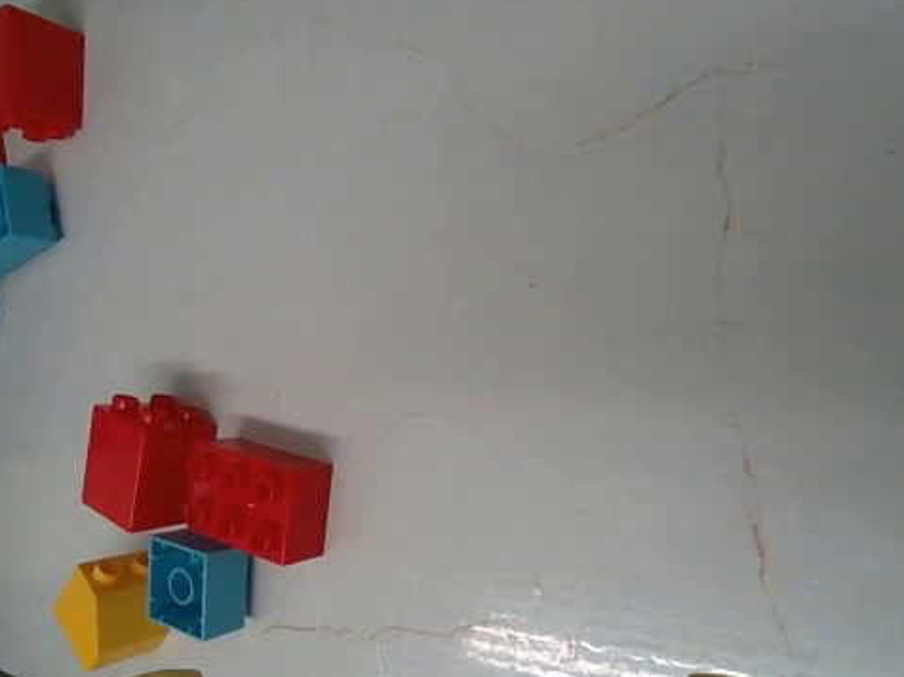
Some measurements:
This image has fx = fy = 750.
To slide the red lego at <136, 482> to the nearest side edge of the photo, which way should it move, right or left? left
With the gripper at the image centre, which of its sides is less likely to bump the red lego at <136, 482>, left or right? right
